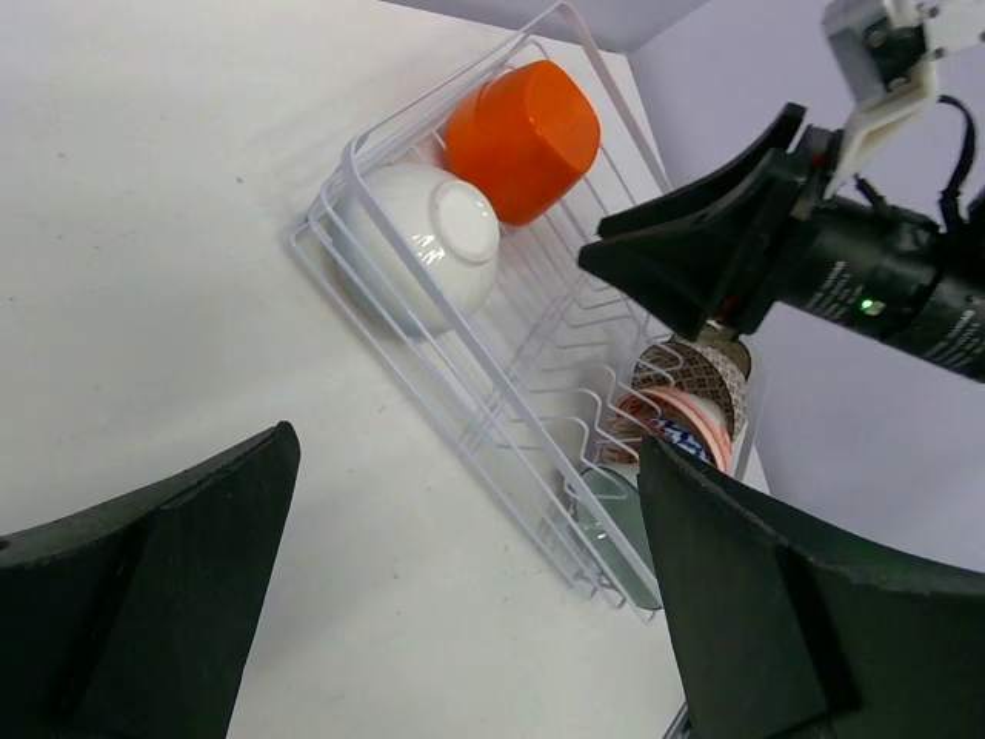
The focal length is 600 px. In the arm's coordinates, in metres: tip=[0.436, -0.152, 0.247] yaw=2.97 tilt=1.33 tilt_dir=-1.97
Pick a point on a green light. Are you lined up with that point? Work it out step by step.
Green light: pixel (870, 304)
Going straight down, the gripper lands at: (171, 519)
Gap right in the picture ≈ 0.205 m
Gap up in the picture ≈ 0.094 m
Picture right, in the arm's axes = (cos(yaw), sin(yaw)) = (cos(2.97), sin(2.97)) = (-0.985, 0.171)
Picture up, in the arm's axes = (-sin(yaw), cos(yaw)) = (-0.171, -0.985)
Move = gap right × picture right + gap up × picture up = 0.205 × (-0.985, 0.171) + 0.094 × (-0.171, -0.985) = (-0.218, -0.058) m
Target = tip + move = (0.436, -0.152) + (-0.218, -0.058) = (0.218, -0.210) m
Distance to move = √((-0.218)² + (-0.058)²) = 0.226 m
Lined up (within 0.02 m)? 0.226 ≥ 0.02, so no
